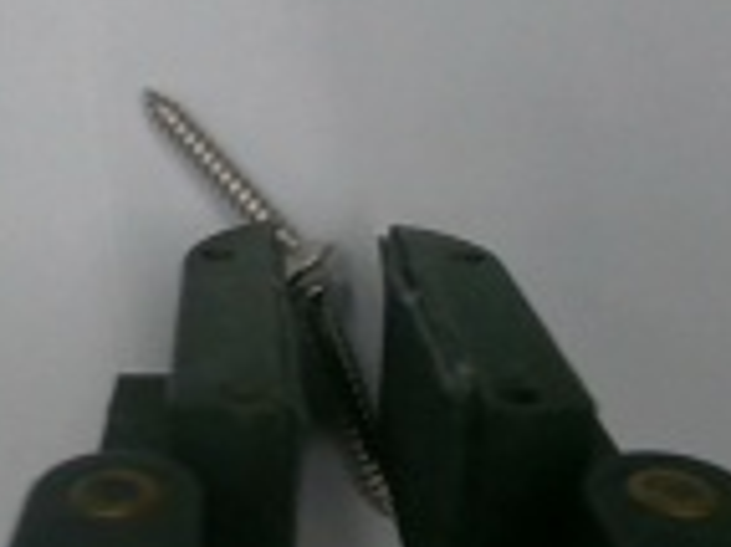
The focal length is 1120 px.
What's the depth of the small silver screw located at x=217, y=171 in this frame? About 11 centimeters from the camera.
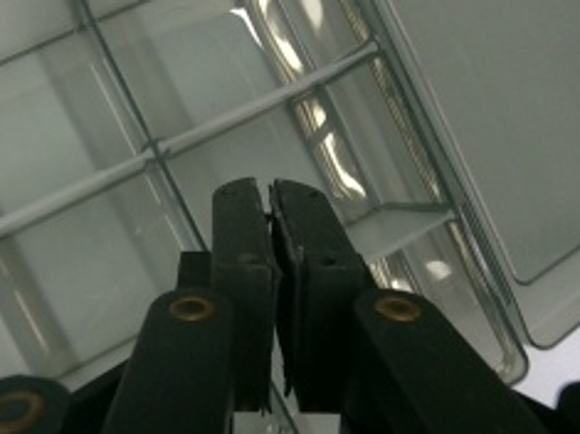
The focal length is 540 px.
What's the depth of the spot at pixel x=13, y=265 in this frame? About 15 centimeters from the camera.
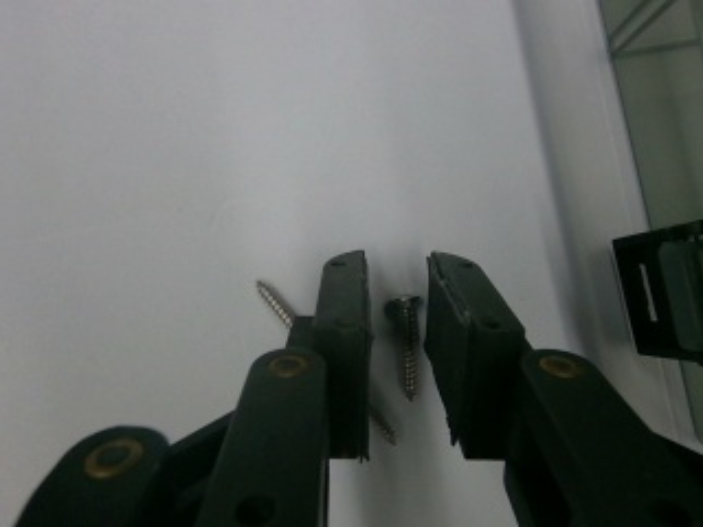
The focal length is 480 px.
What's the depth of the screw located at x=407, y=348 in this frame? About 11 centimeters from the camera.
